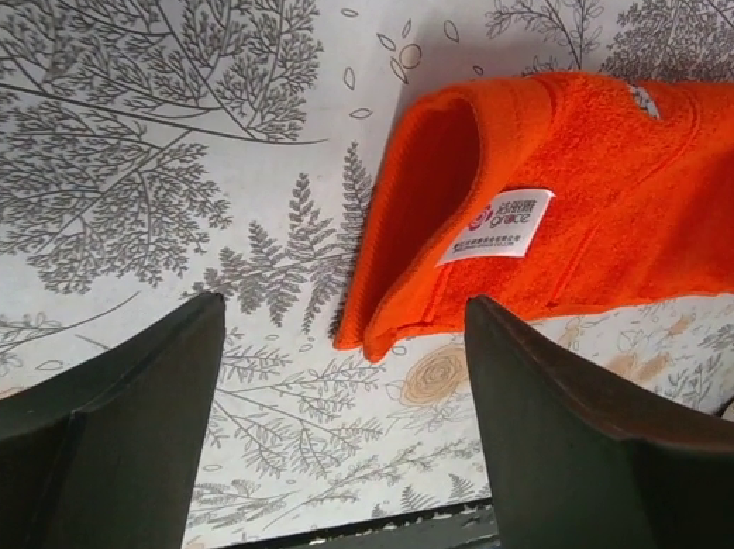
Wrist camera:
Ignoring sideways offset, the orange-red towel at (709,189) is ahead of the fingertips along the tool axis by 10 cm.
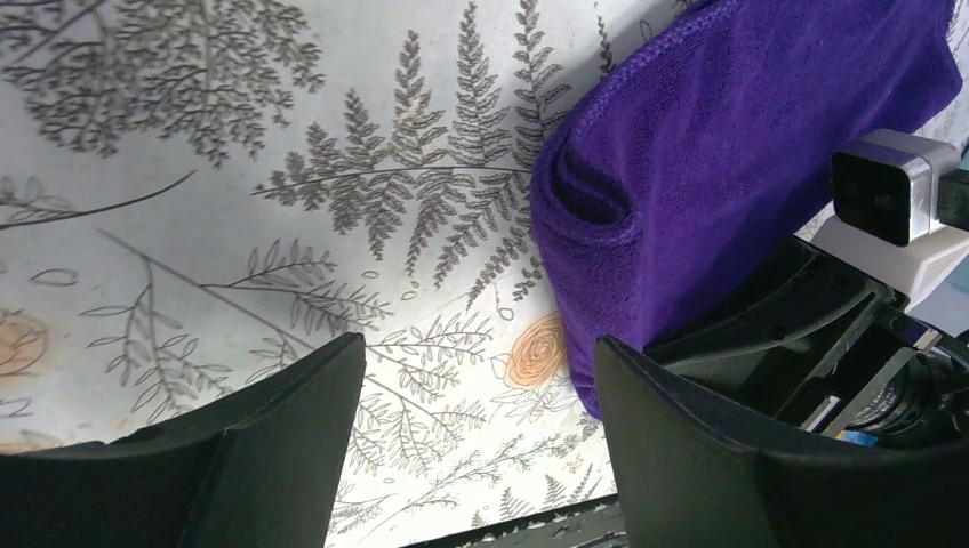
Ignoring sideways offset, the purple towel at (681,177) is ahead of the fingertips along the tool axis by 8 cm.
